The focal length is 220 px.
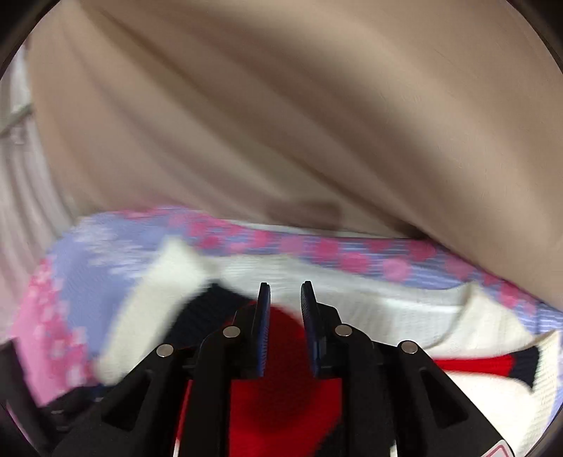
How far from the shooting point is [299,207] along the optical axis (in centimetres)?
21.9

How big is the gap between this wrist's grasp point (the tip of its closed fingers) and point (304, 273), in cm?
7.1

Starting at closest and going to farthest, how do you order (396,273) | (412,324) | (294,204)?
(412,324)
(396,273)
(294,204)

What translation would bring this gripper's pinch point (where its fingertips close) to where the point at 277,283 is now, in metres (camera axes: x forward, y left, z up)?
(0.066, 0.006, -0.007)

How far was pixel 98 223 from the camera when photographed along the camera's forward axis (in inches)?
13.44

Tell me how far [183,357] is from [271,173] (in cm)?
16.6

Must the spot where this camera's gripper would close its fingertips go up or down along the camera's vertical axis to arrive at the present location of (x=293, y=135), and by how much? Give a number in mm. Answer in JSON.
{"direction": "up", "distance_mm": 113}

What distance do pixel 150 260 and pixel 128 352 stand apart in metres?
0.119

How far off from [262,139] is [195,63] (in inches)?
3.46

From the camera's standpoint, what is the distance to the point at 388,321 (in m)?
0.142

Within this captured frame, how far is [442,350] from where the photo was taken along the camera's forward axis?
0.111 m

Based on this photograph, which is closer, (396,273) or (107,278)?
(396,273)

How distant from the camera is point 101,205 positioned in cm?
35.6

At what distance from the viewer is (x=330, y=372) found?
6.6cm

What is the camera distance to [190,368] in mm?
63

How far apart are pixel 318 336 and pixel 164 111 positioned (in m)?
0.226

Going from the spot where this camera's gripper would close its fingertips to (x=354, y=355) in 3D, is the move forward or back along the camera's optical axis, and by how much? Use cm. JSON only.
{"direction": "back", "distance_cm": 6.8}

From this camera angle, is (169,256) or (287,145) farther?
(169,256)

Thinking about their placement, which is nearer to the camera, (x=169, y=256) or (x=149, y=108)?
(x=149, y=108)

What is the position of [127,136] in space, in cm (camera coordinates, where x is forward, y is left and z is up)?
(20.9, 20.6, 13.2)

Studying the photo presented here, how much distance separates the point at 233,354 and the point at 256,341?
0.035 feet

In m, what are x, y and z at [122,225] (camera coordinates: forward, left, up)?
(0.309, 0.285, 0.019)

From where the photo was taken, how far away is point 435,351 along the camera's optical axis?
0.113m

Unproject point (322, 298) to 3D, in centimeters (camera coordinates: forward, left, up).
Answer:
(17.2, -3.3, -5.2)

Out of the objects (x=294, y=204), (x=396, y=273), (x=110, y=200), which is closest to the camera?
(x=396, y=273)

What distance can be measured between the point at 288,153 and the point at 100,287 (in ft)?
1.018

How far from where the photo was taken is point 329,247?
0.213m
